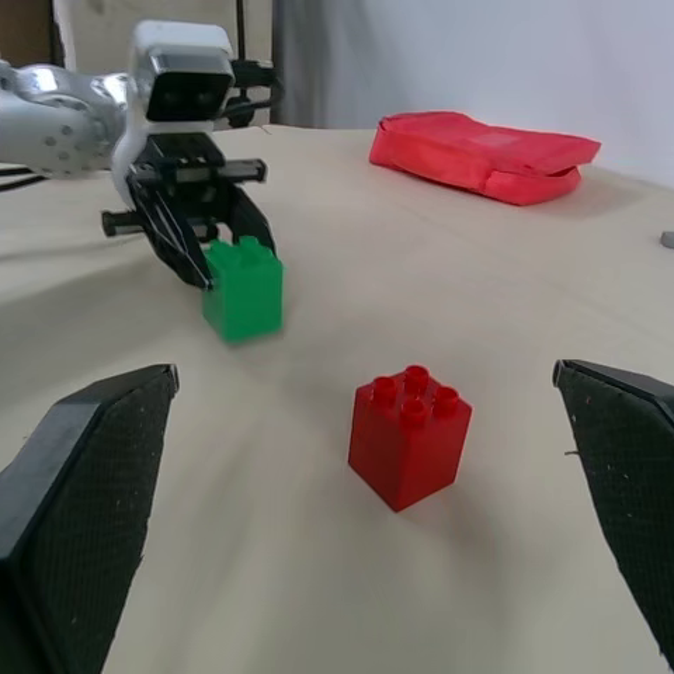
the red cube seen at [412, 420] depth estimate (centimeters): 18.9
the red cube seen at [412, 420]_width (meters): 0.050
